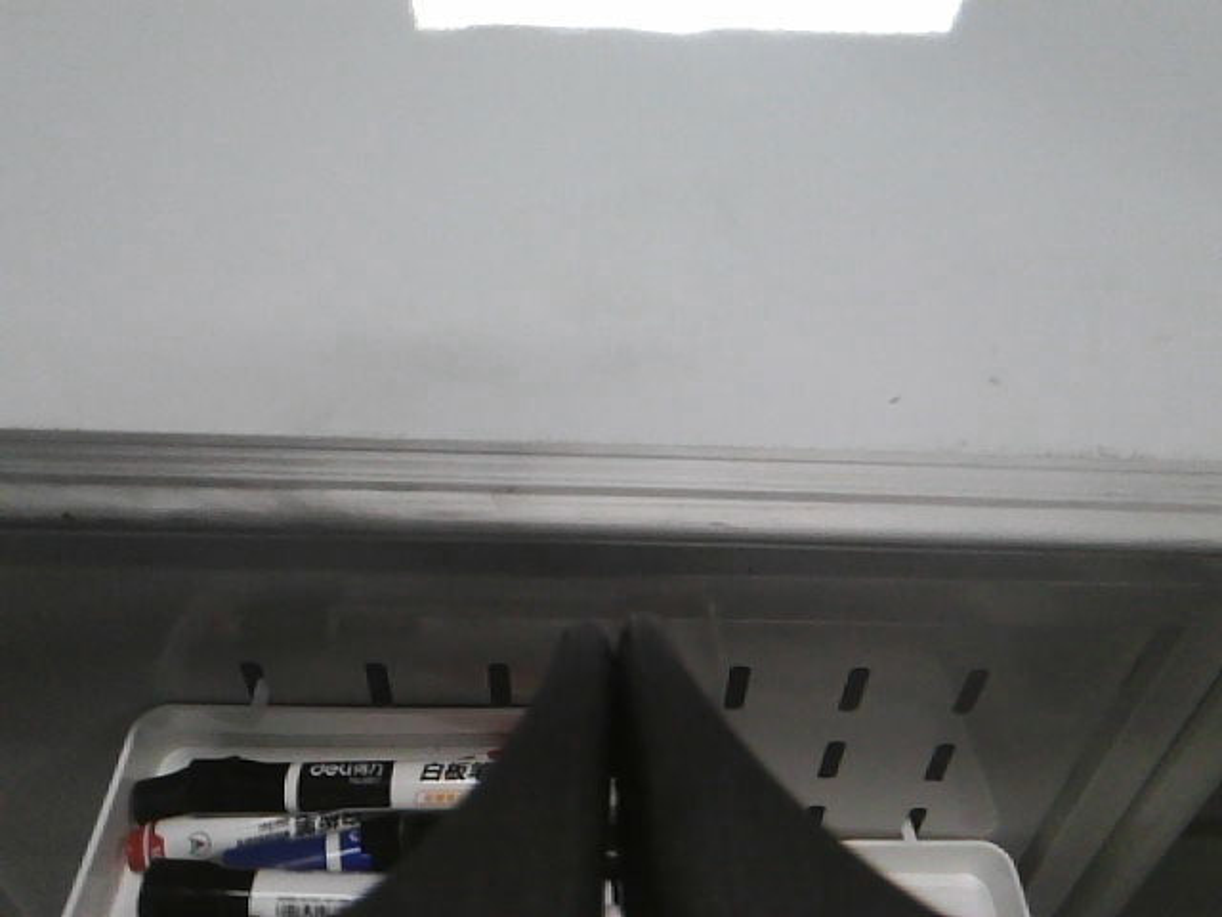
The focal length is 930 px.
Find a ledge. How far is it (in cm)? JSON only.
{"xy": [613, 476], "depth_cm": 19.5}
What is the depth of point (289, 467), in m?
0.193
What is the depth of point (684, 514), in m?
0.194
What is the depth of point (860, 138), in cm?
20.4
